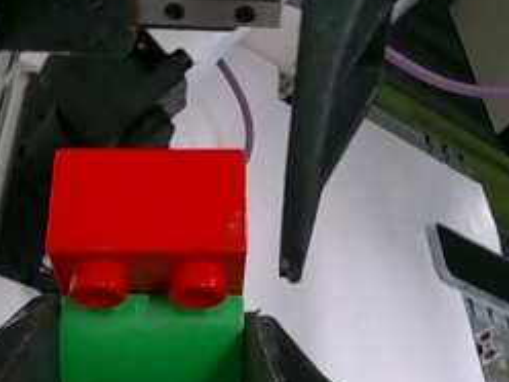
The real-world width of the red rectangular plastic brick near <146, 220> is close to 0.031 meters.
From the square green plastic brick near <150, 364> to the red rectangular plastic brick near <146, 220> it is 0.026 meters.
